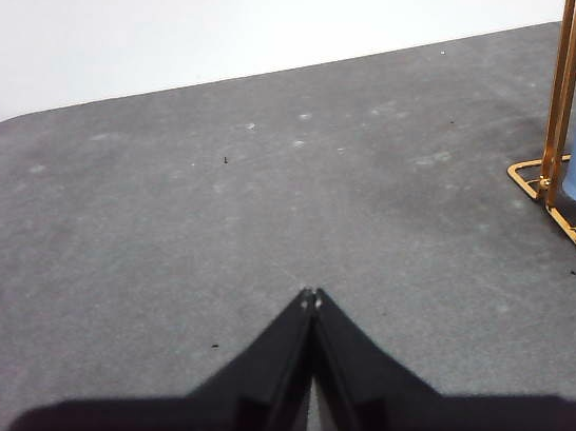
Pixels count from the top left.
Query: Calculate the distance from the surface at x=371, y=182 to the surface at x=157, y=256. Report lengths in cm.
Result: 18.8
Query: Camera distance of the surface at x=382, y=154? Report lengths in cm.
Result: 45.8
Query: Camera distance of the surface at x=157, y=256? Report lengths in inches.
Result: 14.8
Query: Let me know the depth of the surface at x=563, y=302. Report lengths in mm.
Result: 271
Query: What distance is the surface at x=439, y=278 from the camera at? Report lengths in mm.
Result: 305
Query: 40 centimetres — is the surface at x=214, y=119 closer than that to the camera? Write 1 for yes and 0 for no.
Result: 0
